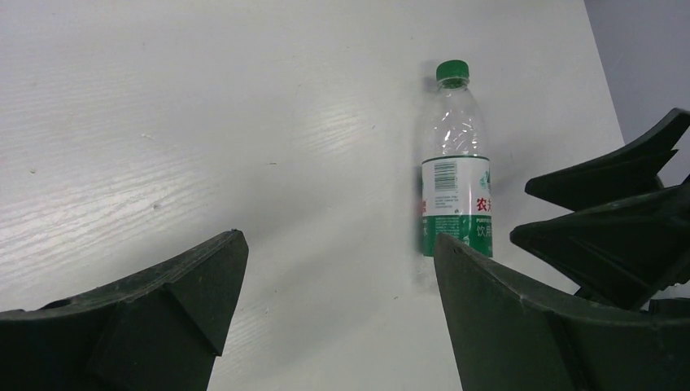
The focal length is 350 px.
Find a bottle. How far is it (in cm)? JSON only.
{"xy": [456, 173], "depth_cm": 31.7}
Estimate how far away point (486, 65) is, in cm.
43.2
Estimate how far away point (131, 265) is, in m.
0.235
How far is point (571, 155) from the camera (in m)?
0.510
